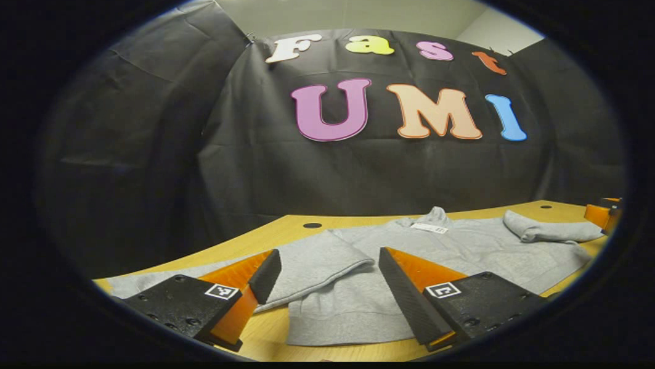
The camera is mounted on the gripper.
Question: Give the 3D distance separating point <244, 148> and point <358, 265>.
Answer: Approximately 0.690 m.

Question: From this vantage point, how far off is point <395, 258>?
Answer: Approximately 0.121 m.

Question: What's the distance to point <244, 148> from the camera position?
Answer: Approximately 0.750 m.

